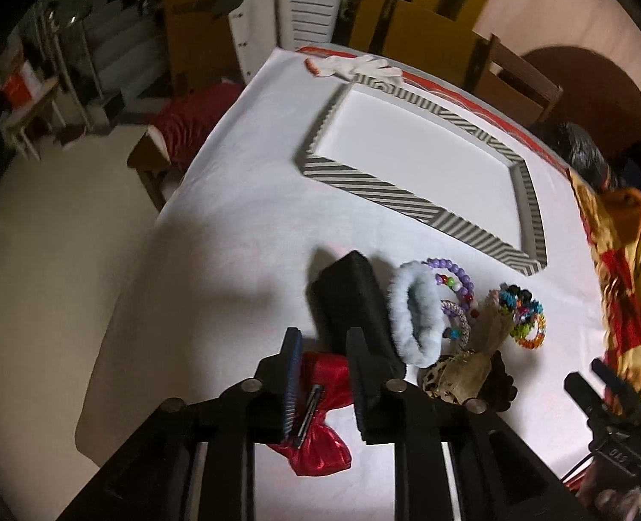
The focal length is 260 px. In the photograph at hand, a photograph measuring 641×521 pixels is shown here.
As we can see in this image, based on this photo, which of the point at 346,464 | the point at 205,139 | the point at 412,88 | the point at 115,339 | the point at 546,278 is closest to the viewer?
the point at 346,464

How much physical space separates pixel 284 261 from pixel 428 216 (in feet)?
0.519

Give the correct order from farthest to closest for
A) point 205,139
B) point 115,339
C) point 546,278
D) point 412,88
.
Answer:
1. point 205,139
2. point 412,88
3. point 546,278
4. point 115,339

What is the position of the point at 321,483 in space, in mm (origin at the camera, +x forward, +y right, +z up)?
(162, 0, -188)

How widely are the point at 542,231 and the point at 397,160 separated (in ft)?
0.765

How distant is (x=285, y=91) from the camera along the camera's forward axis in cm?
34.2

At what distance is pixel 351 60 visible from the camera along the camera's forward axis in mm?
404

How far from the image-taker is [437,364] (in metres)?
0.201

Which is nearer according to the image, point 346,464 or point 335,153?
point 346,464

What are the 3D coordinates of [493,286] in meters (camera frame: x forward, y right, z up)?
(0.263, 0.205, -0.029)

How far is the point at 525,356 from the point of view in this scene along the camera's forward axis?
0.234 metres

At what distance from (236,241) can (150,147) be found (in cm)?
74.2

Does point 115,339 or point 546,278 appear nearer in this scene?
point 115,339

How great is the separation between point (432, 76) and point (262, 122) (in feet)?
1.515

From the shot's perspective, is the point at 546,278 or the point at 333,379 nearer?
the point at 333,379

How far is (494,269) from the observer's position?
0.273 metres

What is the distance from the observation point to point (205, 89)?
0.810m

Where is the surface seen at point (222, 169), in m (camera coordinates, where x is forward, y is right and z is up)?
(0.265, -0.109, 0.102)

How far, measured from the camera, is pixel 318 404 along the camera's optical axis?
0.545ft

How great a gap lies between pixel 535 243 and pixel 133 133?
1.936 meters

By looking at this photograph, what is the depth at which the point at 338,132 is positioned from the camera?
0.313 meters

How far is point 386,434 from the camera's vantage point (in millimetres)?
65
